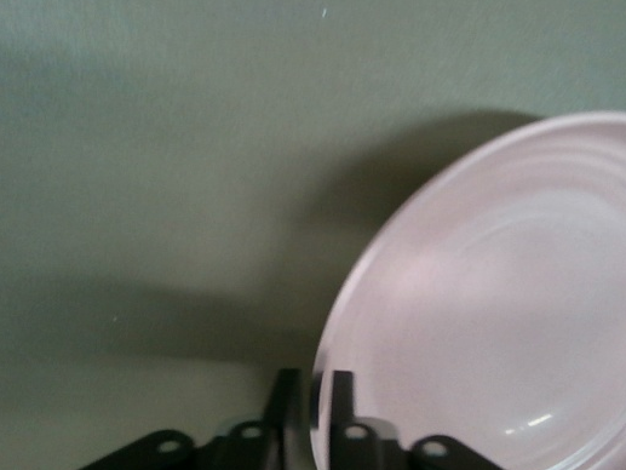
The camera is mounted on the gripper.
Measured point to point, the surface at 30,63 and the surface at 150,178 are 2.1 in apart.
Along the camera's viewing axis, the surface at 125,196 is 7.0 in out.
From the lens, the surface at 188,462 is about 4.4 in away.
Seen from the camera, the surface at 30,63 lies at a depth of 6.5 in.
